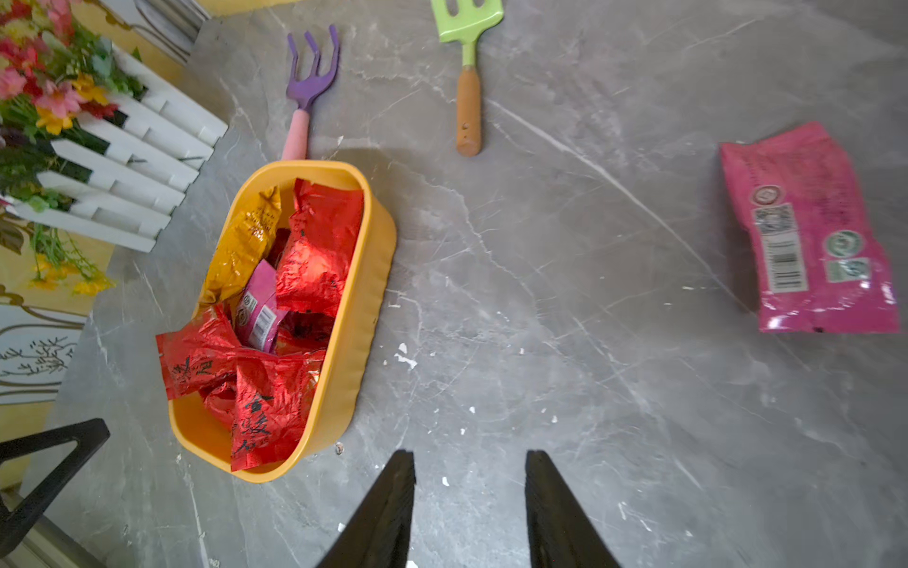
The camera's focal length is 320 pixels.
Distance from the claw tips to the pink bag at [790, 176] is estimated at 26 centimetres.
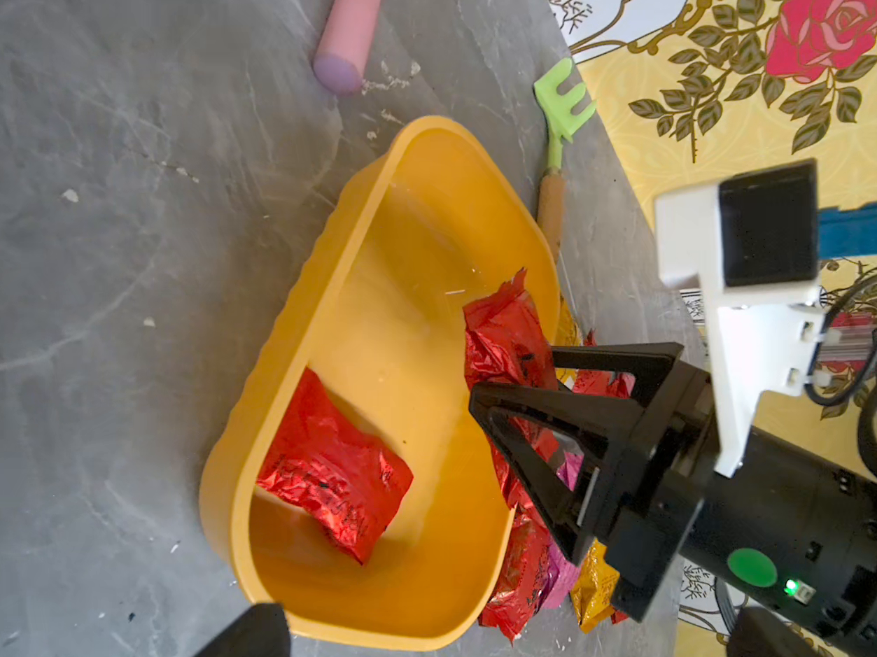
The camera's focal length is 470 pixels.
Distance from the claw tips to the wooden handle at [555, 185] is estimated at 40 centimetres.
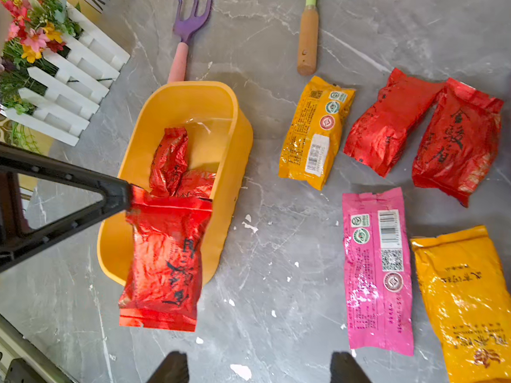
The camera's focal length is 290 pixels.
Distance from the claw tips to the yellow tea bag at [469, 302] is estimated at 20 centimetres.
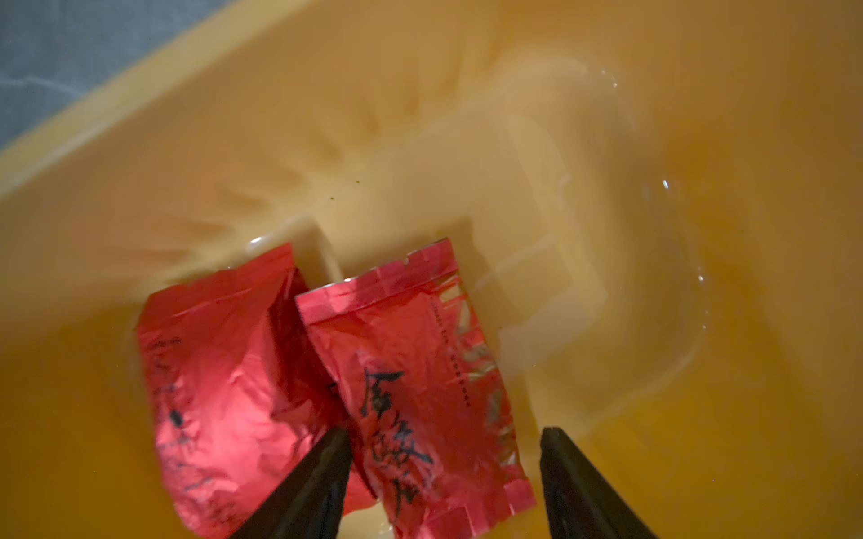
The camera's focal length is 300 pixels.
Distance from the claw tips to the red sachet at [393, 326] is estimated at 4 centimetres.
